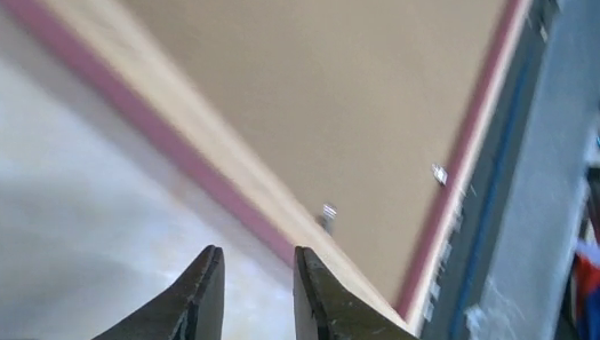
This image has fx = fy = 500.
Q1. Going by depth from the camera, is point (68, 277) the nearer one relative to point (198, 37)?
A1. Yes

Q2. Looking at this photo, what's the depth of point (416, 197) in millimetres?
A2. 331 mm

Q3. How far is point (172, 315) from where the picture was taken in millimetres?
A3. 91 mm

